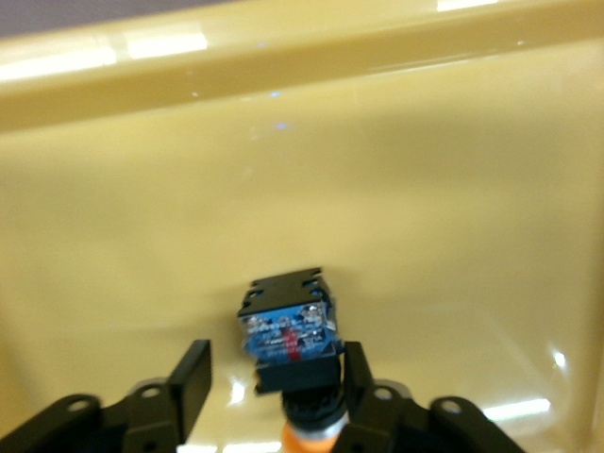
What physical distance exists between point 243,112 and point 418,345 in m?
0.137

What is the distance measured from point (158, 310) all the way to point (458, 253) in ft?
0.461

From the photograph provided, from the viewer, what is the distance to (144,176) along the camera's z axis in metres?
0.150

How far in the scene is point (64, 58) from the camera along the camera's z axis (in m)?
0.122

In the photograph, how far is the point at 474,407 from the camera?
10.6 centimetres

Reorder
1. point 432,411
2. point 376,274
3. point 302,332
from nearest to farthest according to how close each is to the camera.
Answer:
point 432,411 < point 302,332 < point 376,274

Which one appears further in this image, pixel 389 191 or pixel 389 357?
pixel 389 357

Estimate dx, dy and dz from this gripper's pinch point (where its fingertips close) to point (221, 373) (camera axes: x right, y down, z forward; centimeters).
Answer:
(-3.1, 1.3, 1.9)

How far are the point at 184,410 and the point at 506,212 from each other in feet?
0.493

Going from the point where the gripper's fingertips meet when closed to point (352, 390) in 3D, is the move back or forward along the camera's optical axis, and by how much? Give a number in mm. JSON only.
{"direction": "back", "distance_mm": 39}

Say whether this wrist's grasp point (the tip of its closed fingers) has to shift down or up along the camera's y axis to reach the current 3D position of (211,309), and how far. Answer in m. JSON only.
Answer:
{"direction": "up", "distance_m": 0.022}

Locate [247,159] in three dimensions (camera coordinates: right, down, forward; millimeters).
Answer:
(-23, -28, 149)

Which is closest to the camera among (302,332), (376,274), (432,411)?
(432,411)

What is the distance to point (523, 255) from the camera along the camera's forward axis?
0.546 feet

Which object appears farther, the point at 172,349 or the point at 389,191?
the point at 172,349

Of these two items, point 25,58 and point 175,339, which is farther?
point 175,339

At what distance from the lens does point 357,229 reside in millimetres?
160

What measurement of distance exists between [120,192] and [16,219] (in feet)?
0.154

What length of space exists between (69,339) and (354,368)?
0.136 m

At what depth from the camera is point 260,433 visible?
196 mm

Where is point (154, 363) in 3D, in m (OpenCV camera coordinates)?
(-0.074, 0.067, 0.179)

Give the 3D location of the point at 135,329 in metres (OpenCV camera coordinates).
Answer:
(-0.080, 0.048, 0.172)

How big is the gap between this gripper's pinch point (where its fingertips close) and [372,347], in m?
0.047

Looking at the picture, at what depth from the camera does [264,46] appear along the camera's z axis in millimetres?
116

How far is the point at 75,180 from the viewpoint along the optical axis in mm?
149

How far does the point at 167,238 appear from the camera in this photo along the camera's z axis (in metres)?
0.159

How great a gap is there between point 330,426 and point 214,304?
74mm
